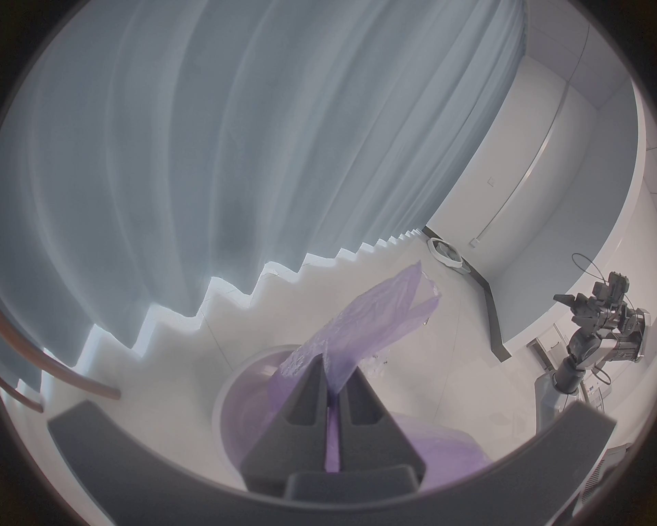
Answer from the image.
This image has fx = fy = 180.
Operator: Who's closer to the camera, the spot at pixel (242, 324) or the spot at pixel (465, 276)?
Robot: the spot at pixel (242, 324)
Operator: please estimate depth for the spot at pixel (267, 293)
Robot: 0.624 m
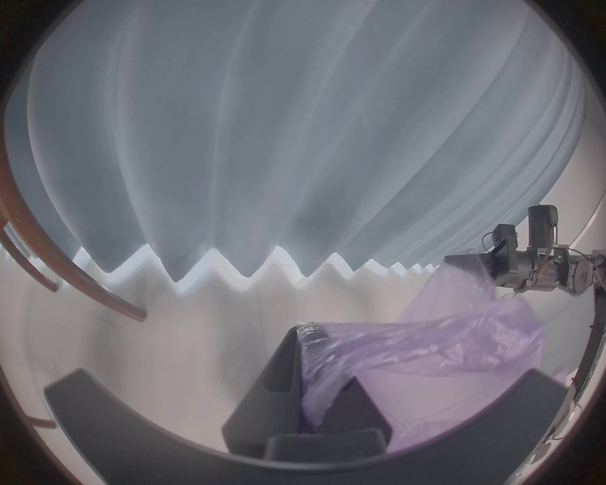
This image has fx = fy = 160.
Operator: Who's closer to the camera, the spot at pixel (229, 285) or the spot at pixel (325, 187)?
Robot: the spot at pixel (325, 187)
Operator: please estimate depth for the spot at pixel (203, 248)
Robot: 0.381 m
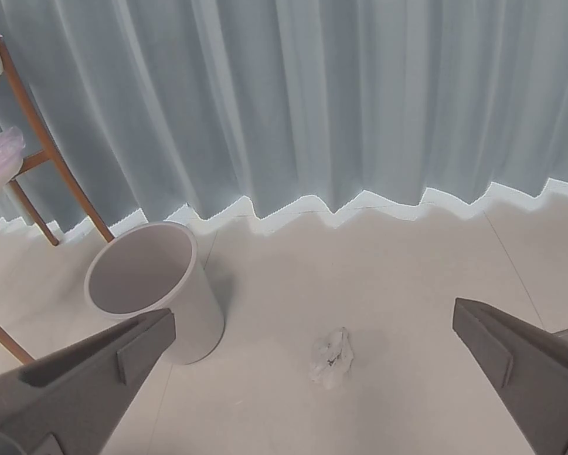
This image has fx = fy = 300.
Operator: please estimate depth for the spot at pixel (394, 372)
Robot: 0.543 m
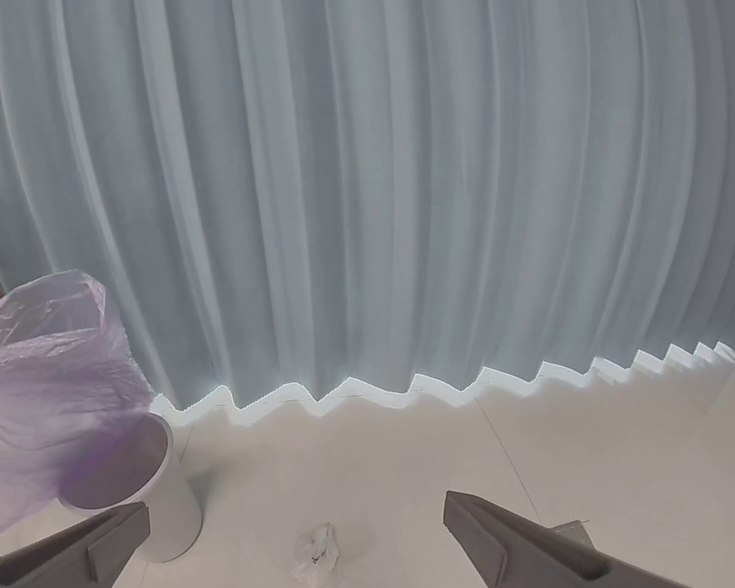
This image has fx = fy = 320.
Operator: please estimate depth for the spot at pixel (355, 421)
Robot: 0.783 m
